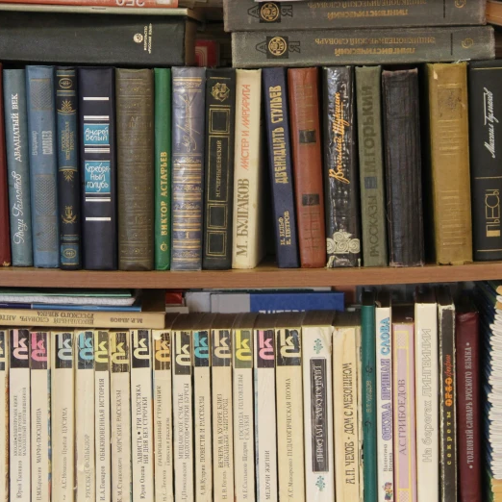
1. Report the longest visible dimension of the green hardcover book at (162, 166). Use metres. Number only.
0.20
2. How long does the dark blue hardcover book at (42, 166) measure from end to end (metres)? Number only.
0.20
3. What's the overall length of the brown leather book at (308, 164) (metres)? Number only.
0.20
